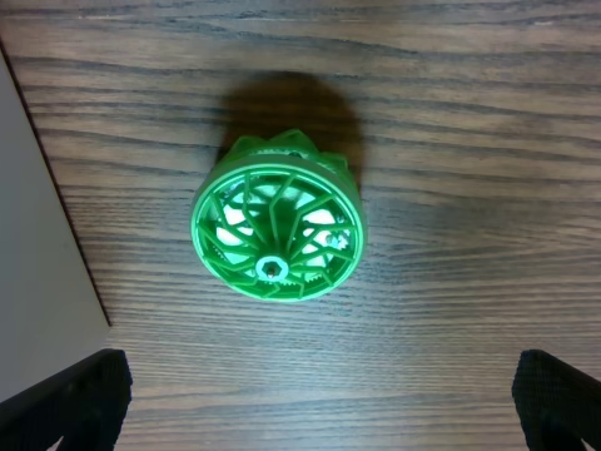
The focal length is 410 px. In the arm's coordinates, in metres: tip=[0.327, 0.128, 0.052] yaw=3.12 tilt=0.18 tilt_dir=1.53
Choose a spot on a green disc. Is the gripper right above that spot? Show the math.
Green disc: pixel (278, 224)
Where the gripper would land: (316, 278)
Offset right in the picture ≈ -0.010 m
Offset up in the picture ≈ 0.019 m
Picture right, in the arm's axes = (cos(yaw), sin(yaw)) = (cos(3.12), sin(3.12)) = (-1.000, 0.022)
Picture up, in the arm's axes = (-sin(yaw), cos(yaw)) = (-0.022, -1.000)
Move = offset right × picture right + offset up × picture up = -0.010 × (-1.000, 0.022) + 0.019 × (-0.022, -1.000) = (0.010, -0.019) m
Goal = tip + move = (0.327, 0.128) + (0.010, -0.019) = (0.337, 0.109) m
Distance to move = √(0.010² + (-0.019)²) = 0.021 m
Lined up (within 0.02 m)? 0.021 ≥ 0.02, so no
